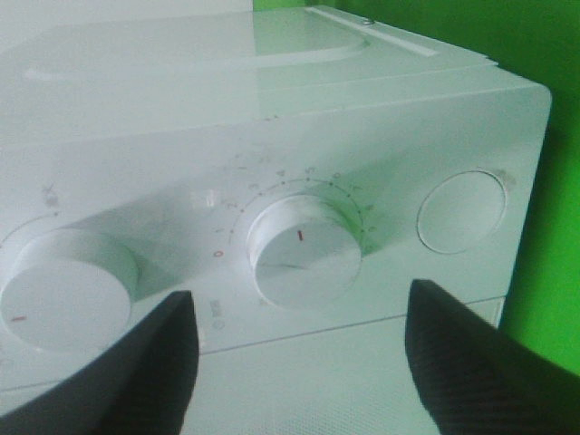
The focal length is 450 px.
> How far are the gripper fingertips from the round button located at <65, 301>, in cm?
6.8 cm
